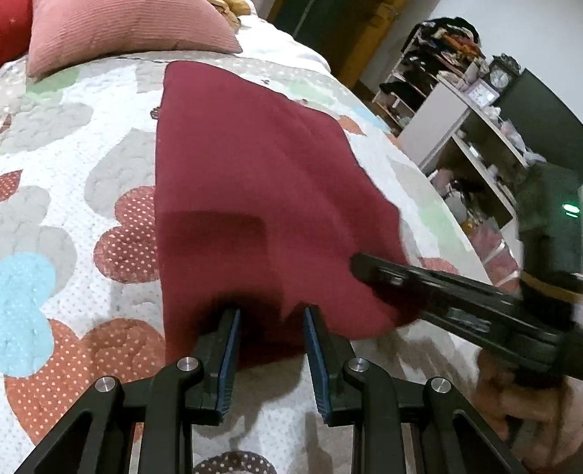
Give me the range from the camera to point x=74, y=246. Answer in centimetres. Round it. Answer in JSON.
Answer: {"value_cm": 15}
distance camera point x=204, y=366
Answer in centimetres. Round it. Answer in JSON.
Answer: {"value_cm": 7}
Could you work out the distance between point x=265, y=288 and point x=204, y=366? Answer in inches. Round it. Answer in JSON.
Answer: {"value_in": 2}
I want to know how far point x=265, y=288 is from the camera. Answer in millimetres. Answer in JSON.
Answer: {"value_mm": 126}
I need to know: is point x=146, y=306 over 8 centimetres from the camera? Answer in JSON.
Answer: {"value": true}
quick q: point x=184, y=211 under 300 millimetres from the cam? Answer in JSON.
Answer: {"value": true}
